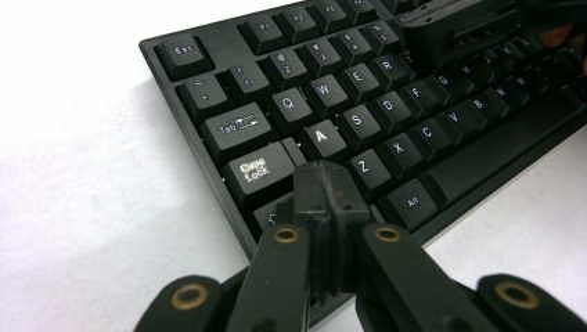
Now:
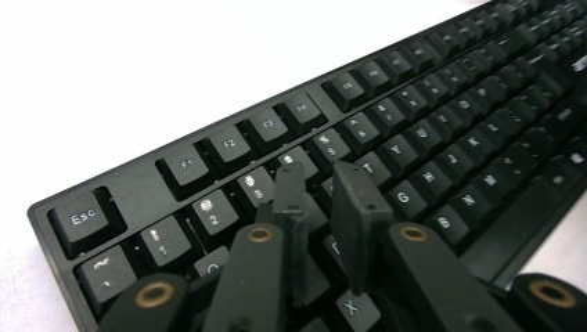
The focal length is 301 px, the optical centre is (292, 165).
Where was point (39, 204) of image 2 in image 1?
[147, 40]
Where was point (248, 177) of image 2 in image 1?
[315, 44]
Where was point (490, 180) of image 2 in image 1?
[521, 80]
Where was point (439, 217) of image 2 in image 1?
[475, 99]
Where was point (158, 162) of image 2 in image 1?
[239, 26]
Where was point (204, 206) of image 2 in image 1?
[280, 58]
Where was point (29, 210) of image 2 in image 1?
[140, 44]
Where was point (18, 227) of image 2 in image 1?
[124, 73]
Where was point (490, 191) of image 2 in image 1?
[520, 89]
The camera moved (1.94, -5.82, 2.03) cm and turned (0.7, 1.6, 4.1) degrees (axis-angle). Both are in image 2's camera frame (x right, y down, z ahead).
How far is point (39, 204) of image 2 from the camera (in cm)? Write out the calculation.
In image 1: (147, 40)
Lens distortion: small
Corrected for the turn = (147, 40) rotated by (-0.7, -1.6, -4.1) degrees = (129, 54)
Parallax in y = 54 - 204 = -150 px
Pixels from centre = 54 - 165 = -111 px
Depth = (focal length × move down - pixels from centre × move ahead) / parallax = (301 × (-5.82) - (-111) × 2.03) / (-150) = (-1751.82 - (-225.33)) / (-150) = -1526.49 / (-150) = 10.2 cm
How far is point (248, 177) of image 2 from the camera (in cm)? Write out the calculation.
In image 1: (315, 44)
Lens distortion: small
Corrected for the turn = (315, 44) rotated by (-0.7, -1.6, -4.1) degrees = (298, 47)
Parallax in y = 47 - 177 = -130 px
Pixels from centre = 47 - 165 = -118 px
Depth = (focal length × move down - pixels from centre × move ahead) / parallax = (301 × (-5.82) - (-118) × 2.03) / (-130) = (-1751.82 - (-239.54)) / (-130) = -1512.28 / (-130) = 11.6 cm
